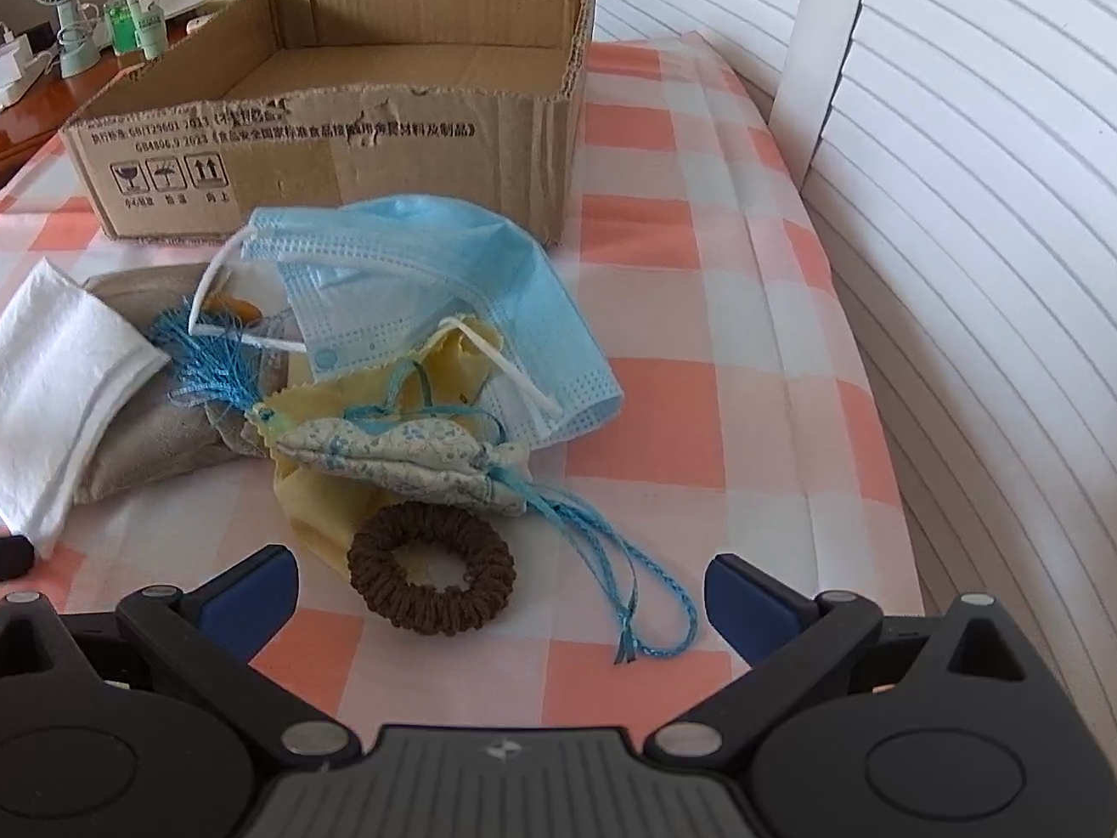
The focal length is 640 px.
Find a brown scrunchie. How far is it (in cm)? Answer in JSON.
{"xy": [428, 610], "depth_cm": 16.8}
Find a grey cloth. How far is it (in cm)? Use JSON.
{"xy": [154, 441], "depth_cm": 20.0}
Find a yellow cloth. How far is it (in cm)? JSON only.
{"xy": [324, 506], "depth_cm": 19.0}
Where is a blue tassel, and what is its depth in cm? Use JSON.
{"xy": [216, 368], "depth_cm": 20.8}
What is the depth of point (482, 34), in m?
0.416
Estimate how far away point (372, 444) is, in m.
0.172
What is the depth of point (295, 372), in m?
0.209
